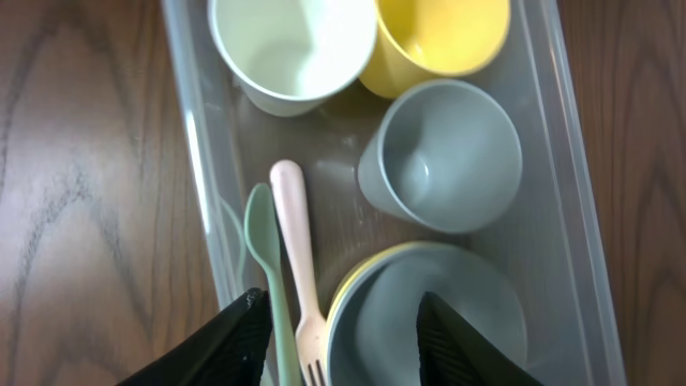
1. How far is the pale green spoon in front of your fingers, counting only the gripper's forward direction?
Approximately 128 mm.
2. How far is the pale pink-white utensil in front of your fingers, counting only the gripper's forward direction?
Approximately 143 mm.
3. Relative to my fingertips, how far to the side is the pale green spoon?
Best guess: 53 mm left.
4. How far left/right must the TCP travel to sit in line with the pale pink-white utensil?
My estimate is 36 mm left.
